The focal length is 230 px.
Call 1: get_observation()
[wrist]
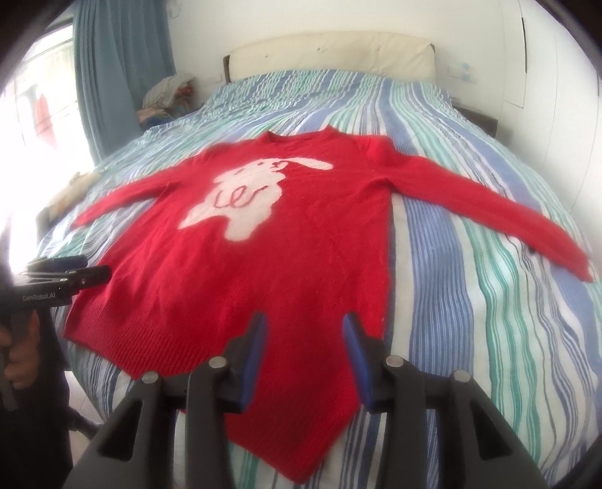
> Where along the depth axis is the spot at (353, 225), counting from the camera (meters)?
Approximately 0.214 metres.
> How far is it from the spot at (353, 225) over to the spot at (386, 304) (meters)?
The distance is about 0.087 metres.
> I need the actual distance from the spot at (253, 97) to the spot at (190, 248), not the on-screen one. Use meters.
Roughly 1.491 metres.
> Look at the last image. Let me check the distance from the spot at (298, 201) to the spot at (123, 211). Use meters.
That's roughly 0.328 metres.
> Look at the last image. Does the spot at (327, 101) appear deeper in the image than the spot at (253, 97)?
no
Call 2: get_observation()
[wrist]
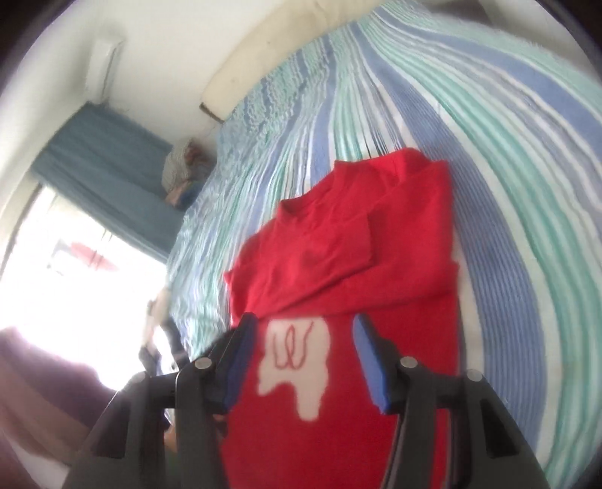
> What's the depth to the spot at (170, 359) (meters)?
It's 0.268 metres away.
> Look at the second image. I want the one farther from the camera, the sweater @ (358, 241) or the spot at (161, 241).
Probably the spot at (161, 241).
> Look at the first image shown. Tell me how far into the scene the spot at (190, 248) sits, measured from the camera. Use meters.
It's roughly 0.214 metres from the lens.
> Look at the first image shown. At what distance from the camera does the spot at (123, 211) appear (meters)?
Roughly 0.320 metres from the viewpoint.
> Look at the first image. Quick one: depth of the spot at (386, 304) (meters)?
0.156 metres, roughly.
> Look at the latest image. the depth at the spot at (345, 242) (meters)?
It's 0.262 metres away.
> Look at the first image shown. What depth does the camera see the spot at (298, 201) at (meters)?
Its depth is about 0.253 metres.
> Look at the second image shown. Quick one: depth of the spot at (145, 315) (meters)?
It's roughly 0.814 metres from the lens.
